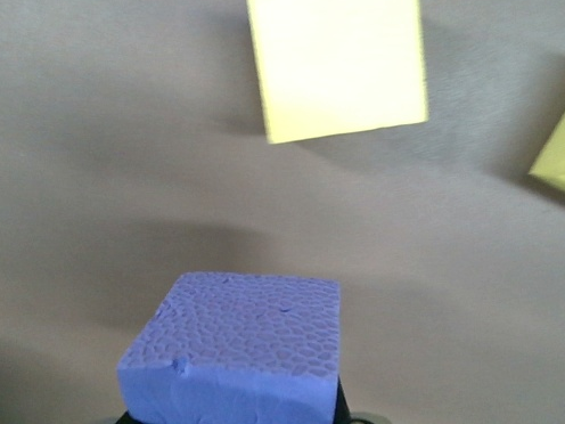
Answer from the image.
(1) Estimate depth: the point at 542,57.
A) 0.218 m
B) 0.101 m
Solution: A) 0.218 m
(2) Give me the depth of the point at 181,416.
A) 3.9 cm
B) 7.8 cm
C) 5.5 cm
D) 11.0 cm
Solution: D) 11.0 cm
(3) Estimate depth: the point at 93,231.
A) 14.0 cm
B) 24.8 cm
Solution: B) 24.8 cm
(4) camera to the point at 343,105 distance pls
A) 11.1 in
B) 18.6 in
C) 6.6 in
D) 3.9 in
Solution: C) 6.6 in
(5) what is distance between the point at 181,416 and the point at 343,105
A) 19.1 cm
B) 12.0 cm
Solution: B) 12.0 cm
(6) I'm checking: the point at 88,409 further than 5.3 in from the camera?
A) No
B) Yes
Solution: B) Yes
